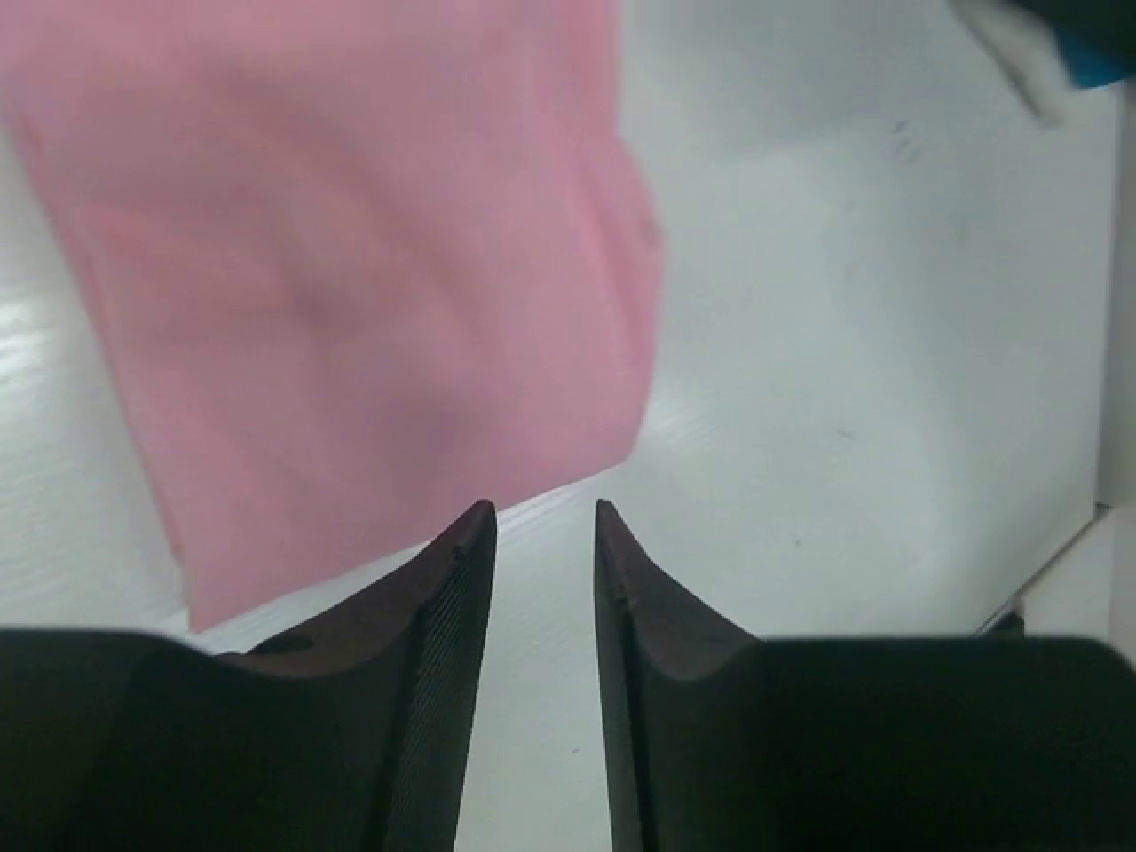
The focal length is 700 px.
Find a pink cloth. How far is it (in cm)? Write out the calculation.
Location: (357, 226)
Edge pixels: (94, 317), (614, 123)
Size in pixels = √((614 − 94)² + (317 − 123)²) = 555 px
Physical size ≈ 20.2 cm
Distance from the camera = focal length × physical size / size in pixels = 700 × 20.2 / 555 = 25.5 cm
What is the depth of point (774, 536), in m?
0.40
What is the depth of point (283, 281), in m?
0.23
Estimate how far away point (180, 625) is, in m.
0.23
